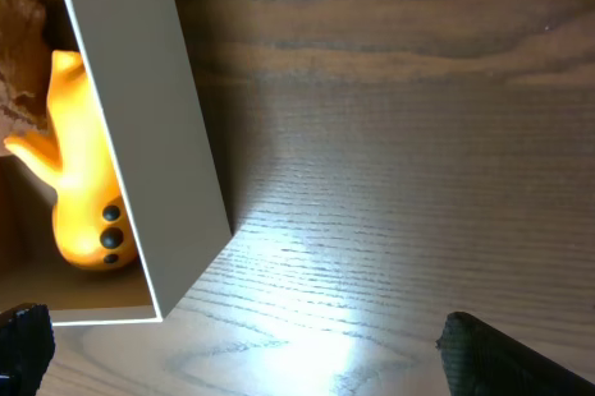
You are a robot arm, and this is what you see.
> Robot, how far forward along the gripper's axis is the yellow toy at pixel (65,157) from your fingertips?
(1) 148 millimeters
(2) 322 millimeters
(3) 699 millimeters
(1) 148 millimeters
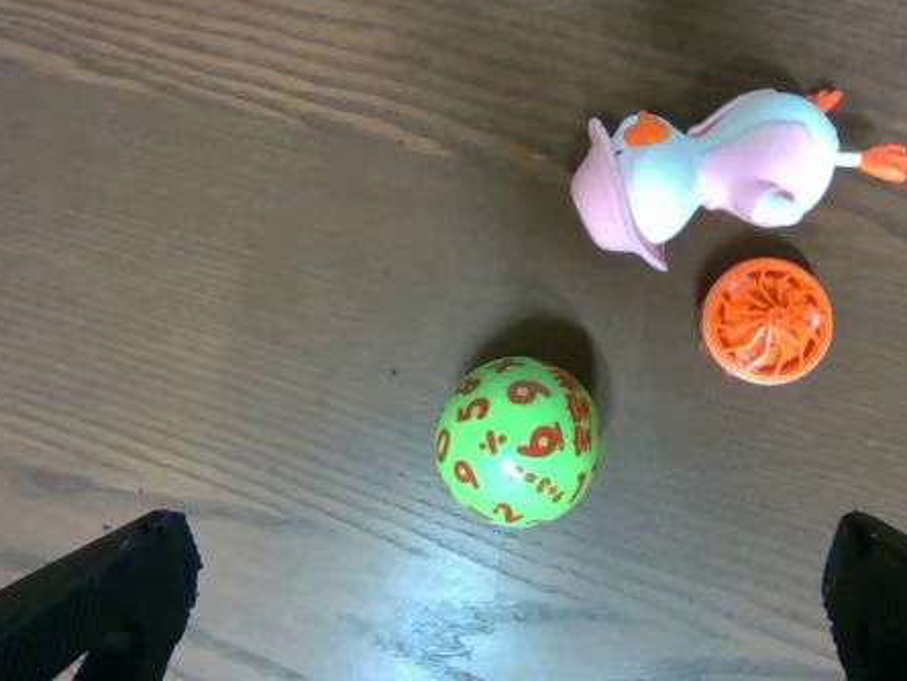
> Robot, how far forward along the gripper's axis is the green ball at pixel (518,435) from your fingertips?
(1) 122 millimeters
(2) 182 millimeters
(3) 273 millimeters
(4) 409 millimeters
(1) 122 millimeters
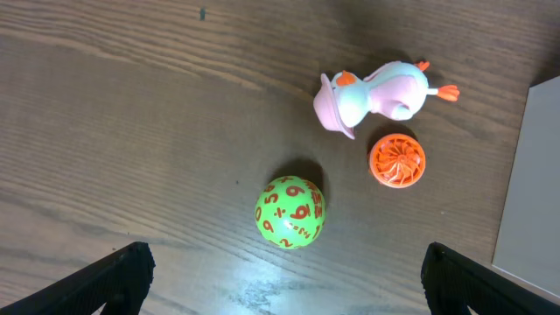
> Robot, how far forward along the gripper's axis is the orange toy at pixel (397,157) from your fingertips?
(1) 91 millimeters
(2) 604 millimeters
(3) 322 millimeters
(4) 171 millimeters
(4) 171 millimeters
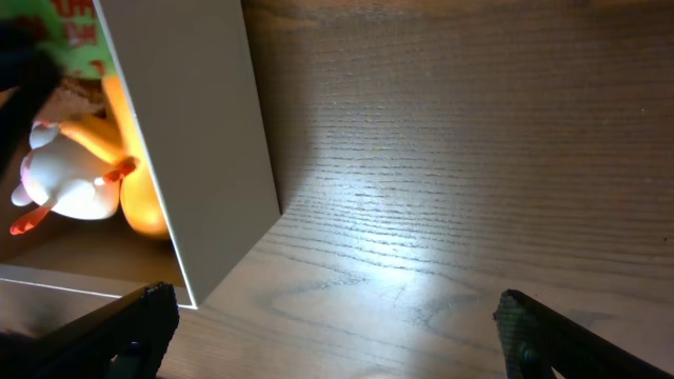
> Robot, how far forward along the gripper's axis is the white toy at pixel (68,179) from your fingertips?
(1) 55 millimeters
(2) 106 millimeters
(2) 106 millimeters
